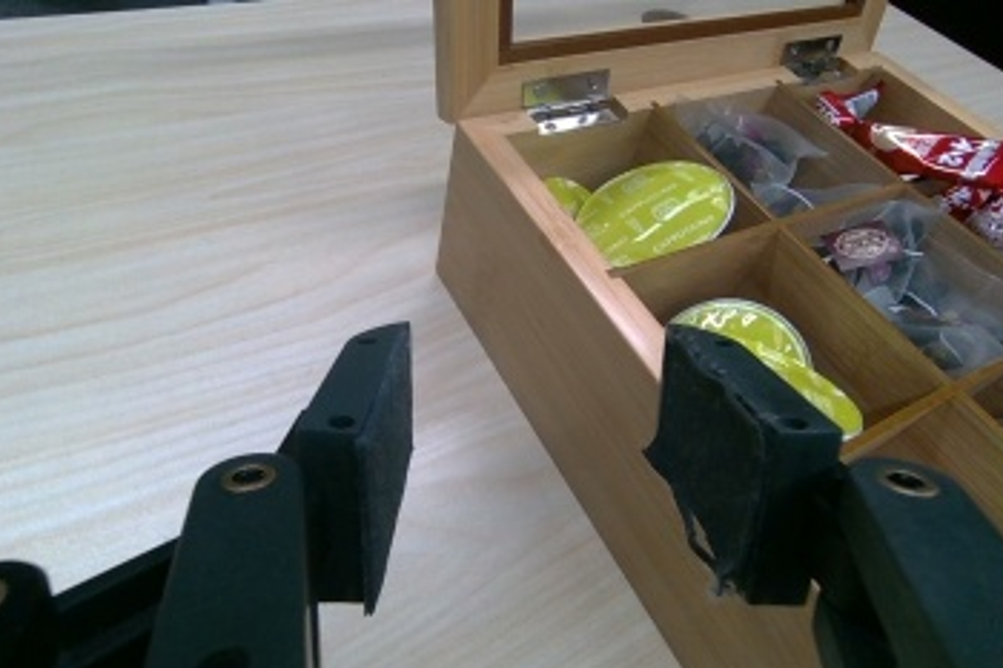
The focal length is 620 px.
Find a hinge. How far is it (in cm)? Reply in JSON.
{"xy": [571, 104], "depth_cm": 22.9}
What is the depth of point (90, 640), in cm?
6.1
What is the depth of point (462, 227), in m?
0.231
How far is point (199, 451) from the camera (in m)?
0.204
